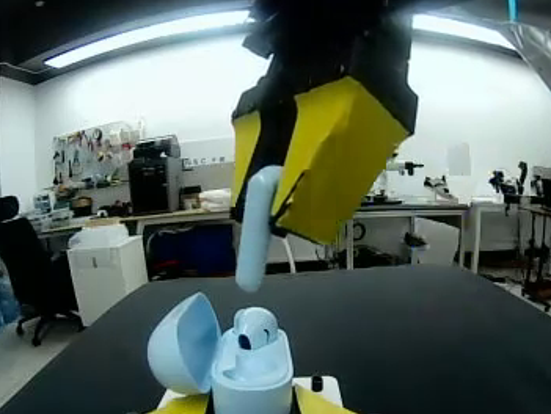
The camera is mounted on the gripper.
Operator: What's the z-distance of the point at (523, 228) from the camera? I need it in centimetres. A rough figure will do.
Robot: 288 cm.
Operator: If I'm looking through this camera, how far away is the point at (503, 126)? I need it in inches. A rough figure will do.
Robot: 116 in.
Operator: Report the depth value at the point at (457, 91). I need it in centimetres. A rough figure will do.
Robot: 297 cm.
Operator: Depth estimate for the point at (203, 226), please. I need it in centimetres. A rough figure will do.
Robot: 289 cm.
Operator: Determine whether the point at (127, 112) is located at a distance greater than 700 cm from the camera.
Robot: No.
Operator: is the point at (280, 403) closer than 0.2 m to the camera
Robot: Yes.
